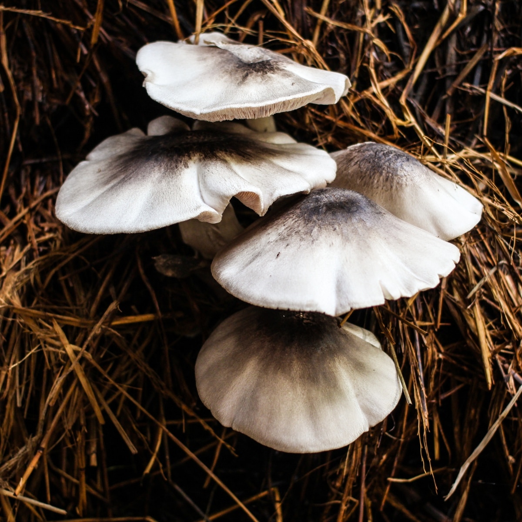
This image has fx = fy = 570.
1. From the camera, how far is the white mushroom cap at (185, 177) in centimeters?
18.5 cm
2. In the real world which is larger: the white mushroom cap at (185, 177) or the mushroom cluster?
The mushroom cluster
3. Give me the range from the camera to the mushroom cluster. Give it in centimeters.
17.3 cm
